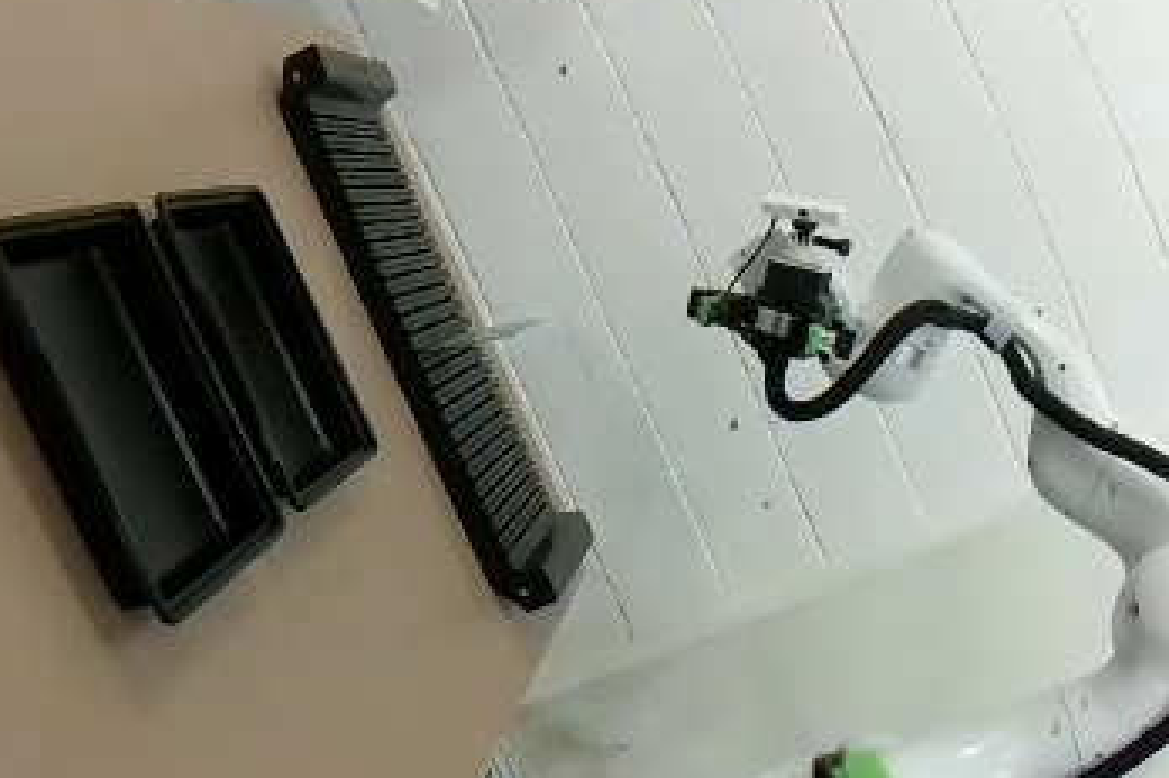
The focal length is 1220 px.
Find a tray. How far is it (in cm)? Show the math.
Position in the image: (126, 405)
Edges: (40, 218), (211, 592)
Apparent size = √((211 − 40)² + (592 − 218)²) = 411 px
True size ≈ 18.8 cm
Depth = focal length × true size ÷ apparent size = 1220 × 18.8 ÷ 411 = 55.8 cm
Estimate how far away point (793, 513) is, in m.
2.11
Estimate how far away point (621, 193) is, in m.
2.07
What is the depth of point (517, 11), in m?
2.06
